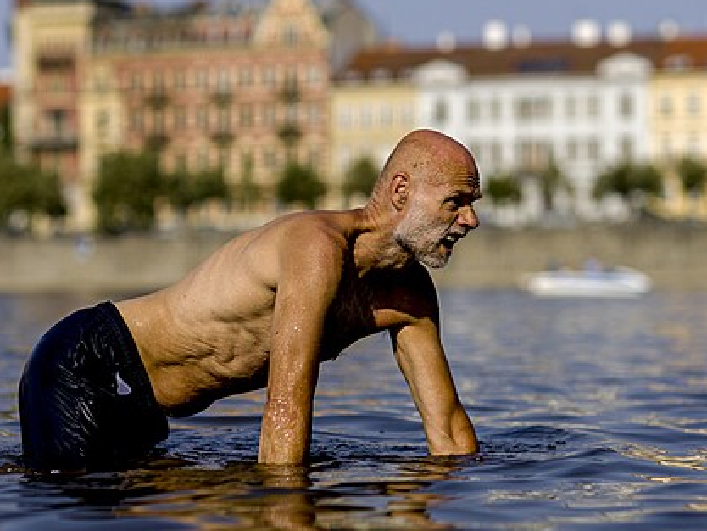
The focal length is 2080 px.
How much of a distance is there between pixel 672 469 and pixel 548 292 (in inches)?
2566

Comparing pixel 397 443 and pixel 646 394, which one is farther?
pixel 646 394

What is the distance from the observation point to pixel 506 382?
769 inches

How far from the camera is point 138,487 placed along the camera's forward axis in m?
9.31

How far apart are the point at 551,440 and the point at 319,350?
369 centimetres

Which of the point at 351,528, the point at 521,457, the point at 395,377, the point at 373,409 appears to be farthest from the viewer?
the point at 395,377

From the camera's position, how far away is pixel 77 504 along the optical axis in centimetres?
875

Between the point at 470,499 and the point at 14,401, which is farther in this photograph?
the point at 14,401

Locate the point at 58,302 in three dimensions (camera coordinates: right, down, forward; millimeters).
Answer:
(-9384, 1186, 66302)

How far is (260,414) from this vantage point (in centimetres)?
1446

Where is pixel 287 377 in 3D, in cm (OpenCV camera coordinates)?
(-27, 47, 865)

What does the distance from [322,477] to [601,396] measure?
792 cm

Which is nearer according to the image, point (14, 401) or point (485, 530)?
point (485, 530)

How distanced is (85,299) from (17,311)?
19744 mm

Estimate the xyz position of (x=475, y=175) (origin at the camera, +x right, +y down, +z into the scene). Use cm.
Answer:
(52, -38, 888)

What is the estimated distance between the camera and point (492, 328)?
3870 centimetres

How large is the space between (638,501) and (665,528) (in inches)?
34.4

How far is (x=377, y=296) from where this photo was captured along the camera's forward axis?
959 cm

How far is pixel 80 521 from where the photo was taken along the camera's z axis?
828cm

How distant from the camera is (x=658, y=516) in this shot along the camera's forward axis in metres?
8.60

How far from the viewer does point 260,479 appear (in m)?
9.35

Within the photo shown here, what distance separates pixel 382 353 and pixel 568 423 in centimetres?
1318

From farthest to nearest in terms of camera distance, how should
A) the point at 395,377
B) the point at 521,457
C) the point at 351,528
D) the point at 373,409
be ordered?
the point at 395,377, the point at 373,409, the point at 521,457, the point at 351,528
